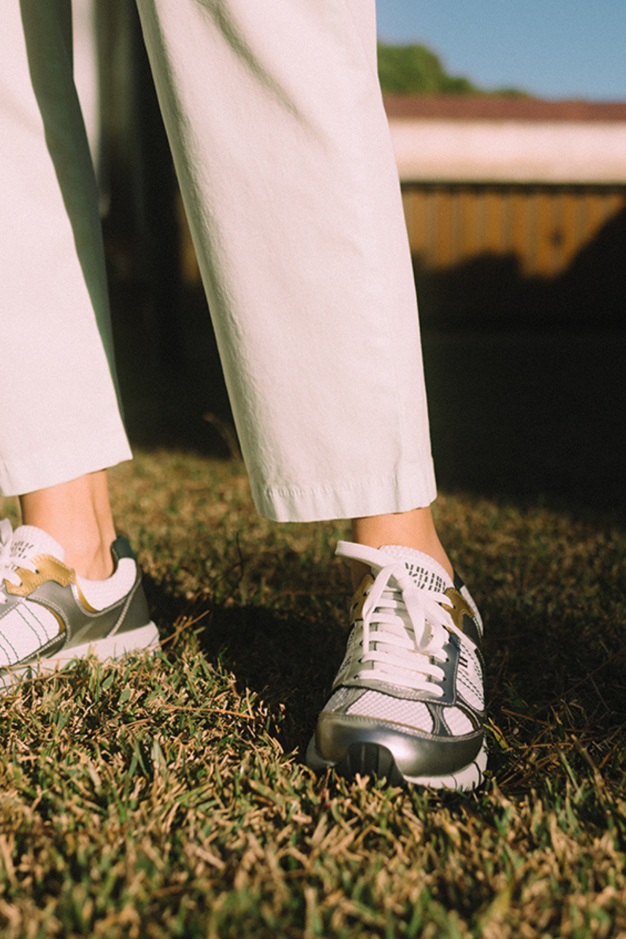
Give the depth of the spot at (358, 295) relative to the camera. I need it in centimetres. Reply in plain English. Close to 69.6 centimetres.
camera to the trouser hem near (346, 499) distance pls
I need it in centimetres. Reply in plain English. The depth is 71.7 centimetres.
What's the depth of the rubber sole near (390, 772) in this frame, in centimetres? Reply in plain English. Somewhere near 65.8 centimetres.
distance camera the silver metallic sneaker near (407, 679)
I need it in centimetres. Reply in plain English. Roughly 69.1 centimetres.
